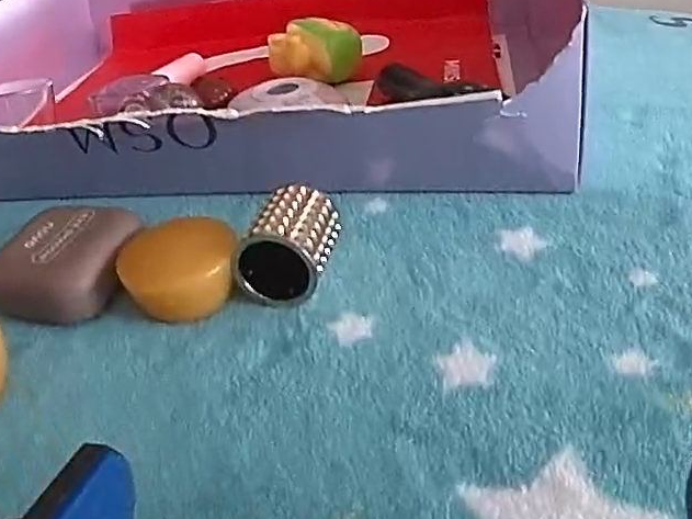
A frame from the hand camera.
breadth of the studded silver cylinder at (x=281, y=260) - 2 centimeters
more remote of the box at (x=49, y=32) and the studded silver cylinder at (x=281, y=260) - the box
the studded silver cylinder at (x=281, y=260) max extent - 4 centimeters
